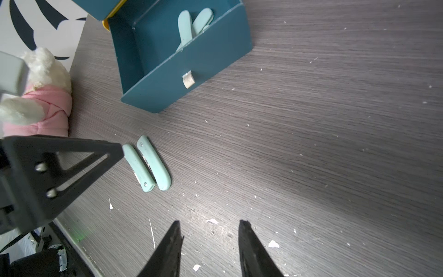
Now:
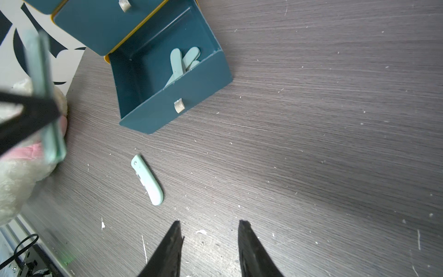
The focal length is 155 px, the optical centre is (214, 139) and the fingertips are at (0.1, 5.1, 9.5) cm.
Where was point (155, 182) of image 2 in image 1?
[162, 166]
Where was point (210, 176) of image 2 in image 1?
[223, 162]
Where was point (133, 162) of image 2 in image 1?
[139, 143]
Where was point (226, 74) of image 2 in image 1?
[245, 39]
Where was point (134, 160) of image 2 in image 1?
[140, 141]
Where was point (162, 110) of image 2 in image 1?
[169, 84]
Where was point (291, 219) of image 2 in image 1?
[317, 215]
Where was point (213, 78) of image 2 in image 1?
[228, 43]
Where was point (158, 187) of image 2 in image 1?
[165, 172]
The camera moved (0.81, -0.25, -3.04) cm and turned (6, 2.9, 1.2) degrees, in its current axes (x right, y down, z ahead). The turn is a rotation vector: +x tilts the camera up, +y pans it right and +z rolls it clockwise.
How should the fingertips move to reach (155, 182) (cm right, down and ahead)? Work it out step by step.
Match in image 1: (162, 166)
Lens distortion: small
With the camera's turn undone = (162, 166) rotated by (-6, -2.9, -1.2) degrees = (152, 185)
Disparity in x = 152 - 155 = -3 px, too small to triangulate
Depth by eye ≈ 26.6 cm
Right of the camera ≈ -10.0 cm
Down from the camera ≈ 6.8 cm
From the fingertips = (right, down, depth) - fingertips = (-10.0, 6.8, 26.6) - (0.1, 5.1, 9.5) = (-10.1, 1.7, 17.1) cm
Between the fingers? no
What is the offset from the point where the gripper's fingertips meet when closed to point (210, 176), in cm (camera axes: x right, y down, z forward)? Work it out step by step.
Match in image 1: (223, 162)
Lens distortion: small
With the camera's turn undone = (223, 162) rotated by (-6, -2.9, -1.2) degrees = (216, 179)
Disparity in x = 216 - 210 = 6 px, too small to triangulate
Depth by eye ≈ 23.7 cm
Right of the camera ≈ -0.6 cm
Down from the camera ≈ 5.3 cm
From the fingertips = (right, down, depth) - fingertips = (-0.6, 5.3, 23.7) - (0.1, 5.1, 9.5) = (-0.7, 0.2, 14.2) cm
Between the fingers? no
